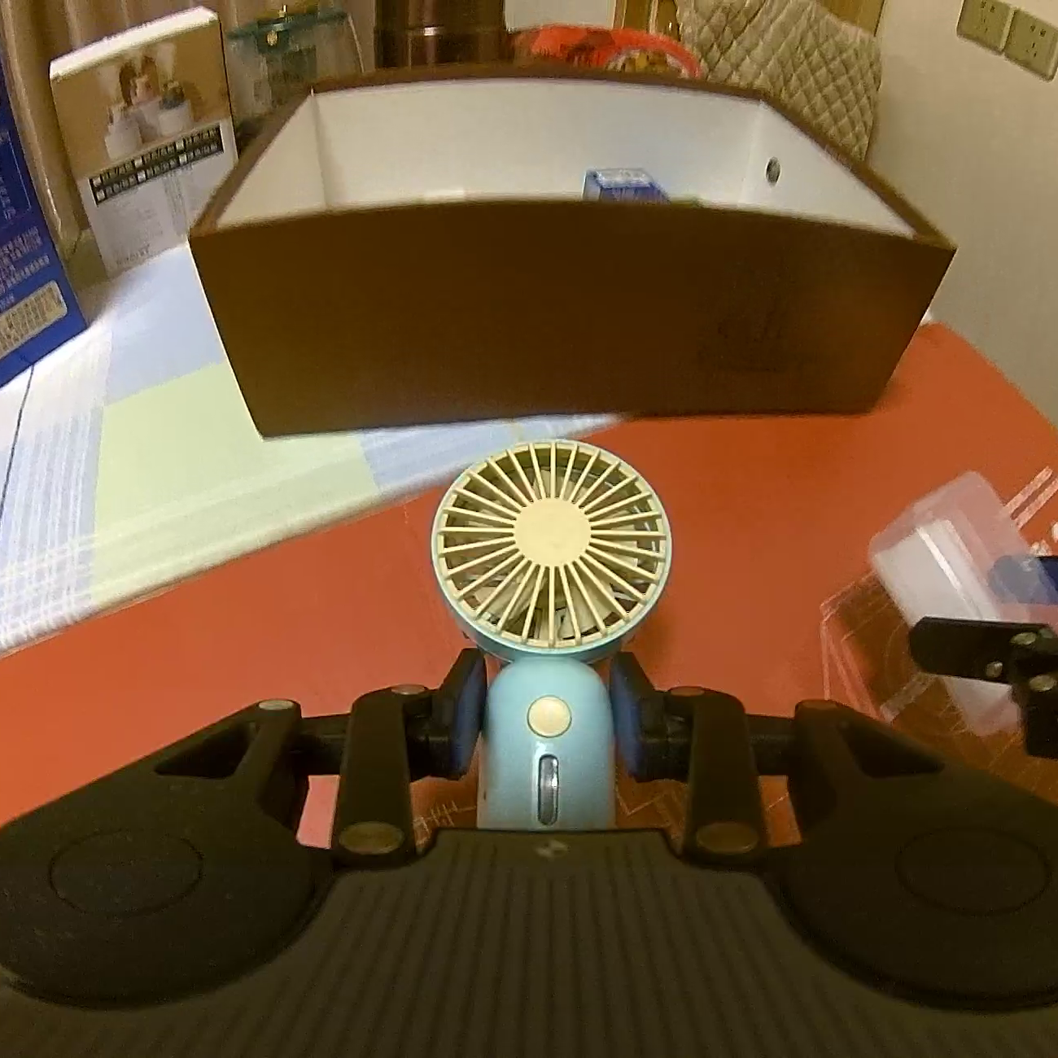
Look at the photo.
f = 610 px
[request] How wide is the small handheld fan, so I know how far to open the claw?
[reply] Roughly 6.0cm.
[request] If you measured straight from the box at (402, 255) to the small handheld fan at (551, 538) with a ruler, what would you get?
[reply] Roughly 12.8cm.
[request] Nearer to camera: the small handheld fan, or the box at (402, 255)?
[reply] The small handheld fan.
